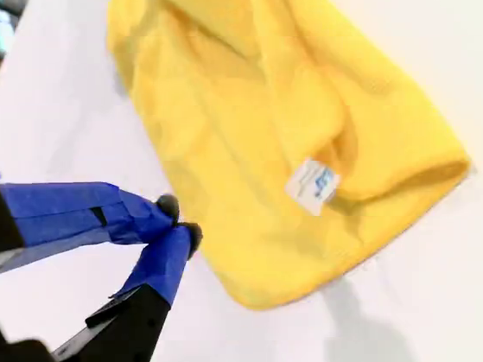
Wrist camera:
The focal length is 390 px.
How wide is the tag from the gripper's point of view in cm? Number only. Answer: 2.9
